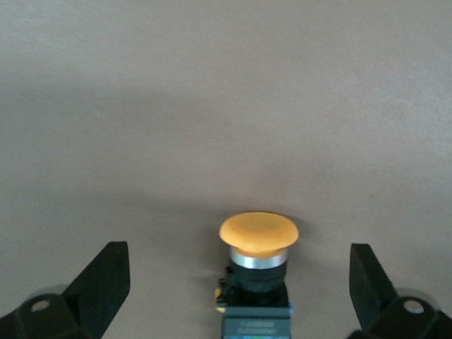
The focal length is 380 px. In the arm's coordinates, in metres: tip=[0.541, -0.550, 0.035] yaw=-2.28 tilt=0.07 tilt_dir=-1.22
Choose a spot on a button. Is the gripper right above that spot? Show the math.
Button: at (257, 273)
Spot straight below the gripper: (240, 252)
Offset right in the picture ≈ 0.008 m
Offset up in the picture ≈ -0.010 m
Picture right, in the arm's axes = (cos(yaw), sin(yaw)) = (cos(-2.28), sin(-2.28)) = (-0.651, -0.759)
Picture up, in the arm's axes = (-sin(yaw), cos(yaw)) = (0.759, -0.651)
Move = offset right × picture right + offset up × picture up = 0.008 × (-0.651, -0.759) + (-0.010) × (0.759, -0.651) = (-0.013, 0.000) m
New position = tip + move = (0.541, -0.550) + (-0.013, 0.000) = (0.528, -0.550) m
Length of the move = √((-0.013)² + 0.000²) = 0.013 m
Lined up (within 0.02 m)? 0.013 < 0.02, so yes
